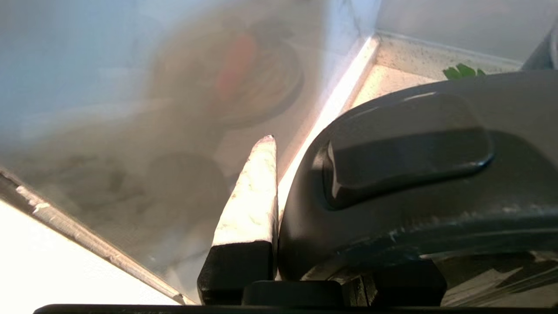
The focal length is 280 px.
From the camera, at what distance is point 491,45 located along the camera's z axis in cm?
35.4

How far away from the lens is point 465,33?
0.359 metres

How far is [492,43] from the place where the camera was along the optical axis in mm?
352
